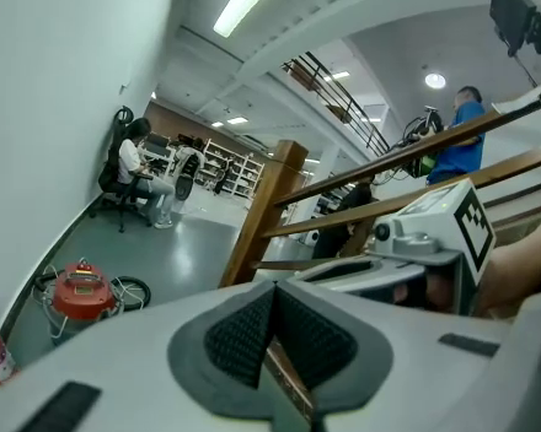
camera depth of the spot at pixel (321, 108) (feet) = 10
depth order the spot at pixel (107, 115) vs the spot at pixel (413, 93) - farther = spot at pixel (413, 93)
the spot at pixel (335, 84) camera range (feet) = 11
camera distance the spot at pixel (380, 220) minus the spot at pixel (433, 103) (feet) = -11
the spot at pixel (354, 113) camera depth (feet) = 13
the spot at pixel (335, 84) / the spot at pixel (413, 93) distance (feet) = 8
